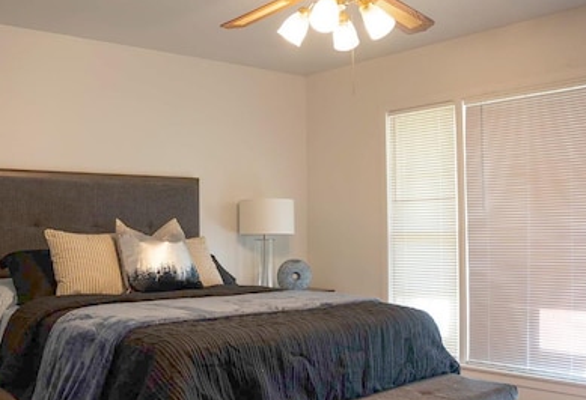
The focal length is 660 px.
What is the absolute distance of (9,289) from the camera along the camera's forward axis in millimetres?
3478

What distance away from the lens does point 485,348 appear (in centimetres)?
438

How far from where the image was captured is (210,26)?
419 centimetres

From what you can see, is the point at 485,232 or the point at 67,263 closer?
the point at 67,263

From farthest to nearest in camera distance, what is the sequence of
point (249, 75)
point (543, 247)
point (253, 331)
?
point (249, 75) → point (543, 247) → point (253, 331)

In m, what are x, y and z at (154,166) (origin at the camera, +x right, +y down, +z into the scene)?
(-0.98, -0.24, 4.68)

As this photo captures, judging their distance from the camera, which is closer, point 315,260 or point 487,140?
point 487,140

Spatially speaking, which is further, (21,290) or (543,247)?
(543,247)

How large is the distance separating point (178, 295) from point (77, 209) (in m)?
1.08

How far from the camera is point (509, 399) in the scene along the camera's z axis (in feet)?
9.35

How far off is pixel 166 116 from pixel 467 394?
9.74 feet

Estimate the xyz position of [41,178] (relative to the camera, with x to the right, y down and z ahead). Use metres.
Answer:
(-1.54, -0.13, 4.02)

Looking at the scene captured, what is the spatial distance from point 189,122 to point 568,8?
103 inches

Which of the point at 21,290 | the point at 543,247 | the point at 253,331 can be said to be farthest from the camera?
the point at 543,247

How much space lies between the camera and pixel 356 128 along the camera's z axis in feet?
17.3

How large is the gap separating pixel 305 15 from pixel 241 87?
239 centimetres

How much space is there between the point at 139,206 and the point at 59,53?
1.10 meters

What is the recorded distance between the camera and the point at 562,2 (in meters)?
3.89

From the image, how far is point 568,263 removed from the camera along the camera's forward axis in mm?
3993

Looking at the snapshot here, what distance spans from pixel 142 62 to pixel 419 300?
2.61m

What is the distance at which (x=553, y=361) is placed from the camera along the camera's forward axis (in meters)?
4.04

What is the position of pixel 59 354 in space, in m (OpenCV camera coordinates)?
(-0.95, 0.63, 2.62)

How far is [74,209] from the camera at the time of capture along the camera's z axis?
4.12m
